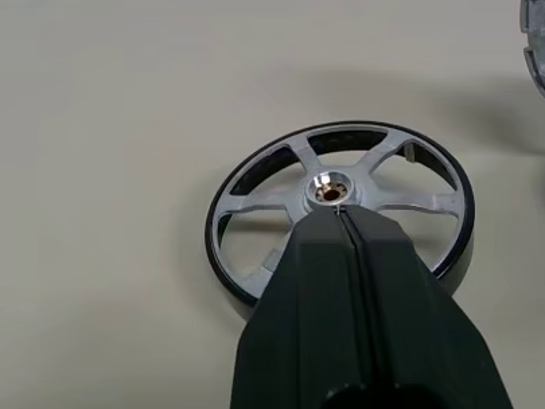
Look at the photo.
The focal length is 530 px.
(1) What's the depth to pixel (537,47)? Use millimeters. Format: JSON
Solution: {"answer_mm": 192}
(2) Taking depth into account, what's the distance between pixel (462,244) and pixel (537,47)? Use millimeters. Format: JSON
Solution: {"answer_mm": 95}
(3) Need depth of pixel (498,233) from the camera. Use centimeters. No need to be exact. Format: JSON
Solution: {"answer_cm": 19}
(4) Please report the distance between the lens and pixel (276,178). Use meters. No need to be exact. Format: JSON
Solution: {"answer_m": 0.20}
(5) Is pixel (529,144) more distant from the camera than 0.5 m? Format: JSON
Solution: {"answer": false}
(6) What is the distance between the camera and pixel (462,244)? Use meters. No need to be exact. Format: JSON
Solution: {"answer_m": 0.15}
